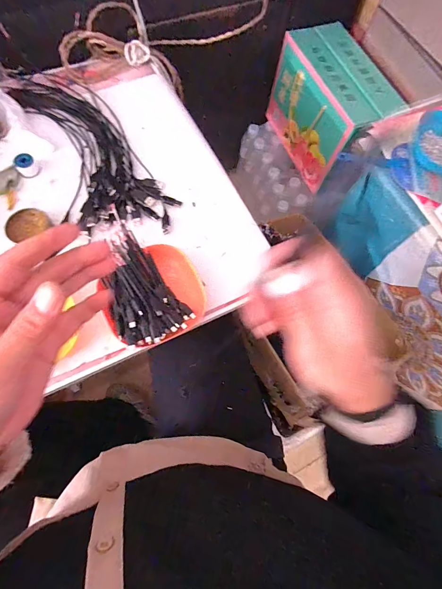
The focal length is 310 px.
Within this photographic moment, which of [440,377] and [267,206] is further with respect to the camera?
[267,206]

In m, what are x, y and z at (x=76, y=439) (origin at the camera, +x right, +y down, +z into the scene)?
(-0.326, 0.328, 0.705)

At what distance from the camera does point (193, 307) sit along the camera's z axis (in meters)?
0.458

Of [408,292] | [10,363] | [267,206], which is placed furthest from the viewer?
[267,206]

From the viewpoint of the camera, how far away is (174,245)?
1.573ft

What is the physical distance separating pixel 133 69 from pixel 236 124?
1.241ft

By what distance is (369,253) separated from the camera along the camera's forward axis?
676 mm

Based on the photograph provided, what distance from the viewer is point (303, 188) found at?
907mm

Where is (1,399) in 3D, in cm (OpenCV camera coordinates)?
(-12.8, 6.1, 18.2)

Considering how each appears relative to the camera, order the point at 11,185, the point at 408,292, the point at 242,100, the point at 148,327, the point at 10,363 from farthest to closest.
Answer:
the point at 242,100
the point at 408,292
the point at 11,185
the point at 148,327
the point at 10,363

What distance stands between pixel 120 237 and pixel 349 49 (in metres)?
0.746

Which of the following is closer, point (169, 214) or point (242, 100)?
point (169, 214)

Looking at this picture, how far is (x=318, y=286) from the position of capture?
0.193 meters

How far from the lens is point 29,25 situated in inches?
21.37

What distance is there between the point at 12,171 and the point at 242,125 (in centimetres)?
65.4

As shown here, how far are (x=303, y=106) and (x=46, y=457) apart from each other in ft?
3.372

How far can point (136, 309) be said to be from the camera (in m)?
0.413

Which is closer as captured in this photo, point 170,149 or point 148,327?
point 148,327

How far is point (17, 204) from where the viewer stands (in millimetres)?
503

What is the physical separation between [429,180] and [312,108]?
37.1 centimetres

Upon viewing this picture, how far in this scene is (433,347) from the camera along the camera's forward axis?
60.6cm

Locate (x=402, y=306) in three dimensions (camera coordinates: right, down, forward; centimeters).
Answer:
(36.3, 2.4, 62.5)

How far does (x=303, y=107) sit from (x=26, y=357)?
2.849ft
